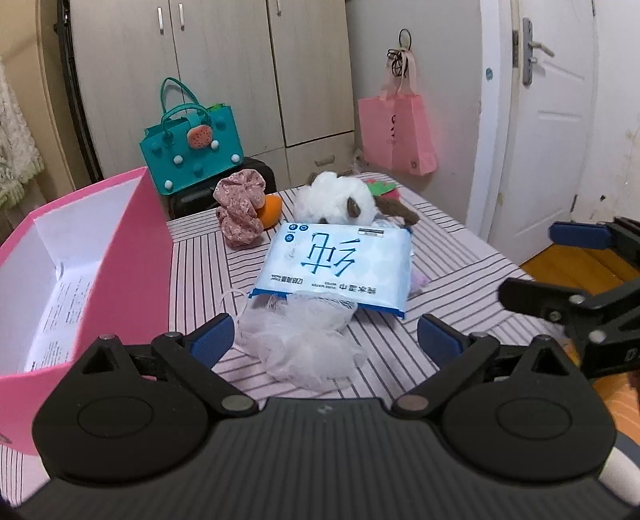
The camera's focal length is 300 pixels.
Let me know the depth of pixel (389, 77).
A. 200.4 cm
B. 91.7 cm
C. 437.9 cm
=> B.
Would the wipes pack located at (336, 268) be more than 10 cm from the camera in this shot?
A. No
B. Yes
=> B.
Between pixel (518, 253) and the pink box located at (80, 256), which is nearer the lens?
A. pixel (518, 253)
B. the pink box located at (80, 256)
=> B.
